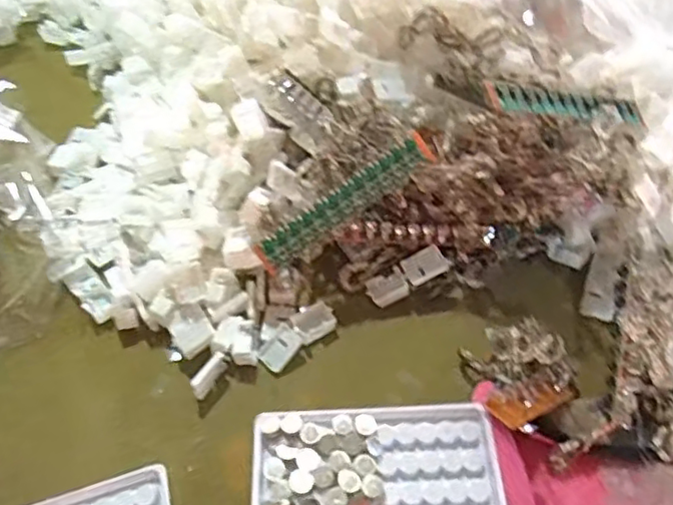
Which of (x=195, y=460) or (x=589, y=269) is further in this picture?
(x=589, y=269)

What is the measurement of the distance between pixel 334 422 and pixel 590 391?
0.164m

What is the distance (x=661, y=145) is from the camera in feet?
1.349

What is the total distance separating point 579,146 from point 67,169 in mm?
381

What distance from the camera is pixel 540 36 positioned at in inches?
18.10

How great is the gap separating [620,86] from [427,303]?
0.203 m

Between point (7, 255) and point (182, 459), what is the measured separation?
0.217 m

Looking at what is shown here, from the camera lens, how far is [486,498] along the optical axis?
32.3 centimetres

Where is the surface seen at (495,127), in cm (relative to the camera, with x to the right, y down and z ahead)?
(9.8, -7.7, 38.3)

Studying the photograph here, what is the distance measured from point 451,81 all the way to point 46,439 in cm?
34.5

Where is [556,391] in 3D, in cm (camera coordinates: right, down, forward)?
(12.8, 8.1, 36.2)

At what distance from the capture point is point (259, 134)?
1.422 feet

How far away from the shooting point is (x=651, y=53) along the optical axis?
45.6 cm

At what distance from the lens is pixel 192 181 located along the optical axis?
1.429 feet

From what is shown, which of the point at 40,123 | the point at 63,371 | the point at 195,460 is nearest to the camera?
the point at 195,460

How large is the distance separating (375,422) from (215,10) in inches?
13.52

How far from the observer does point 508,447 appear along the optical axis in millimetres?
338

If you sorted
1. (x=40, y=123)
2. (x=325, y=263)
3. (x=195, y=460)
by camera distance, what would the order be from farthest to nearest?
(x=40, y=123) > (x=325, y=263) > (x=195, y=460)

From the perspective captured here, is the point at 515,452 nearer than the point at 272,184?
Yes

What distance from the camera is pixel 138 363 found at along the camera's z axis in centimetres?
40.4

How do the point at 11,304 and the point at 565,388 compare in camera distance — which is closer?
the point at 565,388

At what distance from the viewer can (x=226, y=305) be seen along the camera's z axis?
403 mm

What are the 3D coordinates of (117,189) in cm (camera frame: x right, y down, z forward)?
(-15.9, -4.6, 45.4)
